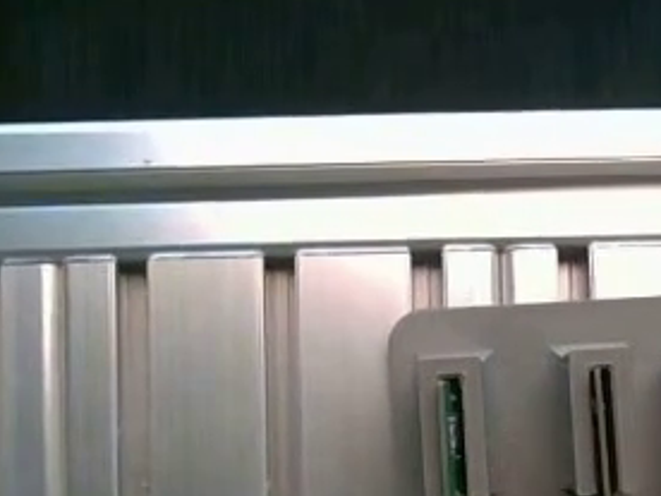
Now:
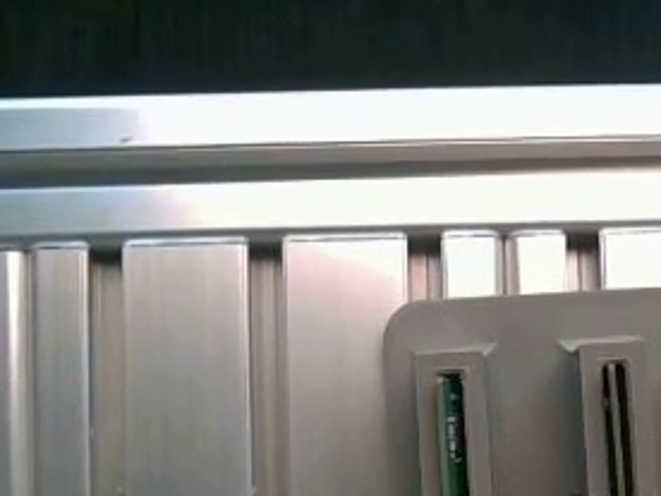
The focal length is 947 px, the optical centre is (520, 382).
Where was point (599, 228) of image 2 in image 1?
[589, 243]
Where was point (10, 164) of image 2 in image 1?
[43, 183]
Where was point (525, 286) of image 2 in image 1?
[520, 296]
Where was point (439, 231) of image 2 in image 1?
[440, 245]
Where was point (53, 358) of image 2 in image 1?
[83, 362]
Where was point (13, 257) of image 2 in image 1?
[46, 269]
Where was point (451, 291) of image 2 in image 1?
[451, 300]
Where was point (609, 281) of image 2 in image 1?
[597, 291]
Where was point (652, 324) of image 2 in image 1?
[636, 331]
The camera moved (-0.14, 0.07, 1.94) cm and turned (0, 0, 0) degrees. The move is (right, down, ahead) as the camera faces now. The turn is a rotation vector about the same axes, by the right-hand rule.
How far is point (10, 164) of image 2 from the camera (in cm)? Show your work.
In image 1: (43, 183)
Lens distortion: small
With the camera's turn undone = (43, 183) rotated by (0, 0, 0) degrees = (43, 183)
Shift in x = 43 − 10 = 33 px
Pixels from centre = 43 − 520 = -477 px
Depth = (focal length × move right − pixels from centre × move ahead) / shift = (947 × (-0.14) − (-477) × 1.94) / 33 = (-132.58 − (-925.38)) / 33 = 792.8 / 33 = 24.0 cm
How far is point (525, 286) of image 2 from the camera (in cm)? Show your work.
In image 1: (520, 296)
Lens distortion: small
With the camera's turn undone = (520, 296) rotated by (0, 0, 0) degrees = (520, 296)
Shift in y = 296 − 286 = 10 px
Pixels from centre = 296 − 382 = -86 px
Depth = (focal length × move down − pixels from centre × move ahead) / shift = (947 × 0.07 − (-86) × 1.94) / 10 = (66.29 − (-166.84)) / 10 = 233.13 / 10 = 23.3 cm
